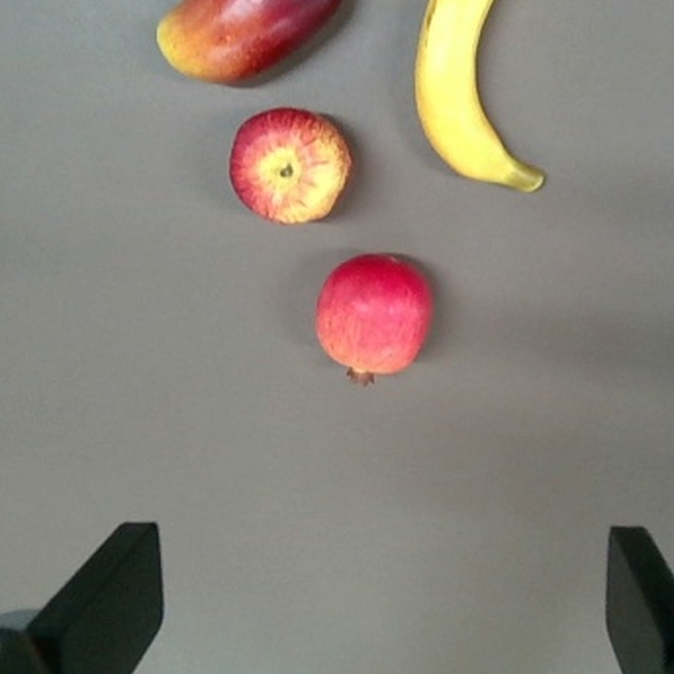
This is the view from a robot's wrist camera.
[request] how far is it the yellow banana seen at (465,24) to the small red apple seen at (290,165)
1) 1.4 in
2) 2.7 in
3) 5.4 in
4) 0.7 in
[reply] 3) 5.4 in
[request] how far is it the red-yellow mango-like fruit seen at (253,8) to the red pomegranate seen at (377,314)
1) 17.3 in
2) 5.2 in
3) 7.8 in
4) 11.6 in
[reply] 3) 7.8 in
[request] Looking at this photo, what's the depth of the red pomegranate?
1) 85.3 in
2) 8.8 in
3) 18.8 in
4) 40.1 in
[reply] 3) 18.8 in
[request] Looking at the picture, what's the actual width of the red pomegranate?
1) 2.9 in
2) 4.8 in
[reply] 1) 2.9 in
